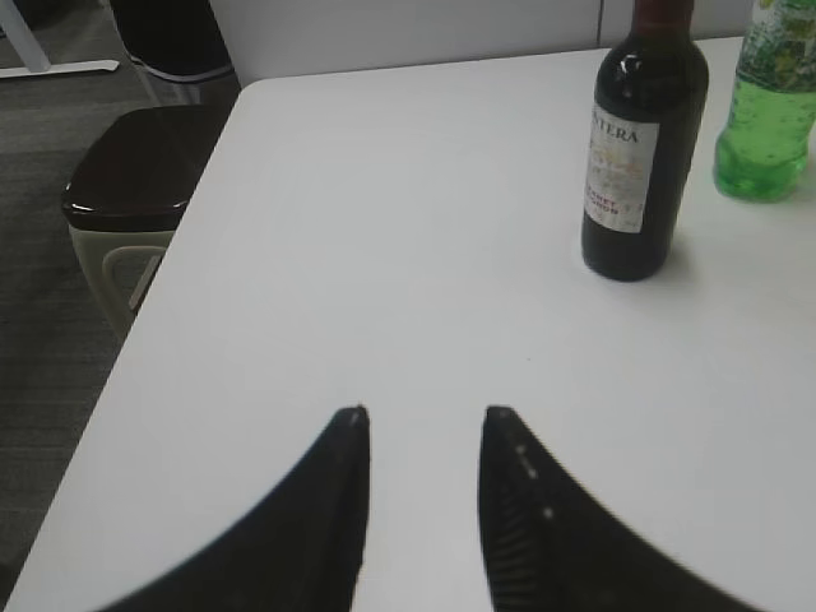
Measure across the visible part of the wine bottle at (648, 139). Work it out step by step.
Real size ≈ 5.9 cm
Edge pixels: (592, 133), (693, 144)
Size in pixels = sqrt((693 - 592)^2 + (144 - 133)^2) = 102 px
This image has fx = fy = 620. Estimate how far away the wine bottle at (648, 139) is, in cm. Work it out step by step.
Distance = focal length * real size / size in pixels = 620 * 5.9 / 102 = 35.9 cm
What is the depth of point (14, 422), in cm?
127.7
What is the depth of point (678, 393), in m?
0.39
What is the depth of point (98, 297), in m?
1.06
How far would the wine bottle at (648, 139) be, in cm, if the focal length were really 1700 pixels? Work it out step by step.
Distance = focal length * real size / size in pixels = 1700 * 5.9 / 102 = 98.3 cm
